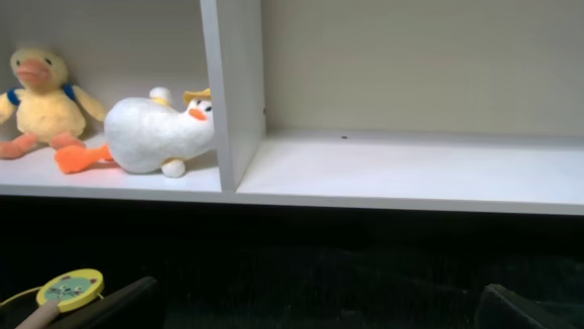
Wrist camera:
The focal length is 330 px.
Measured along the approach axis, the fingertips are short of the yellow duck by 28.8 cm.
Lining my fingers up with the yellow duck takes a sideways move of 31.5 cm left.
